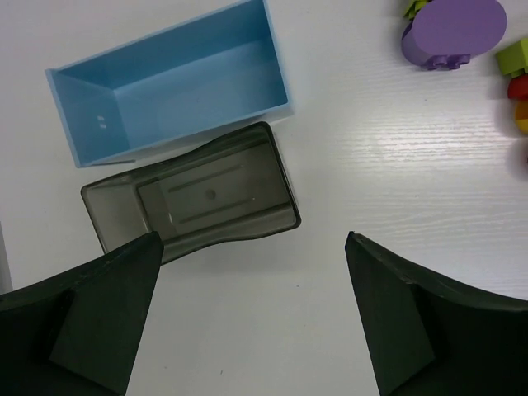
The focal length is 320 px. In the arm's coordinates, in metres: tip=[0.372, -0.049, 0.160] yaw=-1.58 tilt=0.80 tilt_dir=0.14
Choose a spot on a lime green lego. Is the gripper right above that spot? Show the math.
Lime green lego: pixel (512, 59)
Where the gripper would land: (282, 204)
Gap right in the picture ≈ 0.175 m
Gap up in the picture ≈ 0.114 m
Picture right, in the arm's axes = (cos(yaw), sin(yaw)) = (cos(-1.58), sin(-1.58)) = (-0.009, -1.000)
Picture up, in the arm's axes = (-sin(yaw), cos(yaw)) = (1.000, -0.009)
Move = gap right × picture right + gap up × picture up = 0.175 × (-0.009, -1.000) + 0.114 × (1.000, -0.009) = (0.112, -0.176) m
New position = tip + move = (0.372, -0.049) + (0.112, -0.176) = (0.484, -0.225) m
Length of the move = √(0.112² + (-0.176)²) = 0.209 m
Lined up (within 0.02 m)? 0.209 ≥ 0.02, so no
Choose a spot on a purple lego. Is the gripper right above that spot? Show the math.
Purple lego: pixel (450, 32)
Where the gripper would land: (282, 204)
Gap right in the picture ≈ 0.125 m
Gap up in the picture ≈ 0.130 m
Picture right, in the arm's axes = (cos(yaw), sin(yaw)) = (cos(-1.58), sin(-1.58)) = (-0.009, -1.000)
Picture up, in the arm's axes = (-sin(yaw), cos(yaw)) = (1.000, -0.009)
Move = gap right × picture right + gap up × picture up = 0.125 × (-0.009, -1.000) + 0.130 × (1.000, -0.009) = (0.129, -0.126) m
New position = tip + move = (0.372, -0.049) + (0.129, -0.126) = (0.501, -0.175) m
Length of the move = √(0.129² + (-0.126)²) = 0.180 m
Lined up (within 0.02 m)? 0.180 ≥ 0.02, so no
